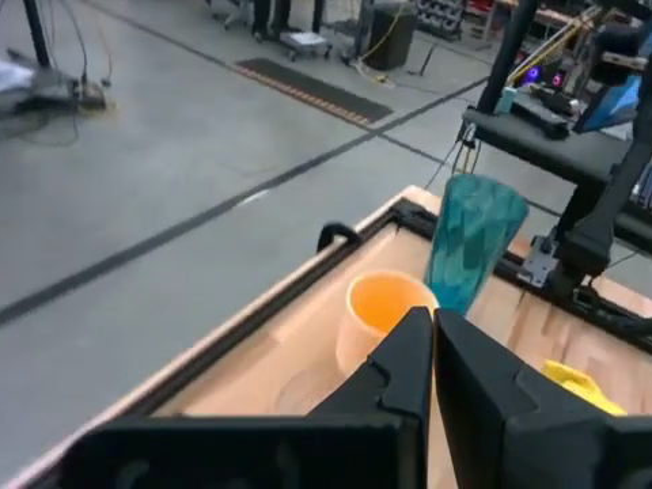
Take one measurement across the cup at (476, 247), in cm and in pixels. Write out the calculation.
Actual size ≈ 8.8 cm
Opposite edges: (437, 228), (499, 259)
Apparent size = √((499 - 437)² + (259 - 228)²) = 69 px
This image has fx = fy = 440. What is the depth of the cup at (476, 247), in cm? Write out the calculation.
Distance from the camera = focal length × actual size / apparent size = 440 × 8.8 / 69 = 56.1 cm
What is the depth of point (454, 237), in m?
0.552
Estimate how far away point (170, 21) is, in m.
4.165
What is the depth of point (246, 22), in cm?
450.5
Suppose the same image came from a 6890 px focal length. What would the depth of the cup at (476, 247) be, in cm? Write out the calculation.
Distance from the camera = focal length × actual size / apparent size = 6890 × 8.8 / 69 = 878.7 cm
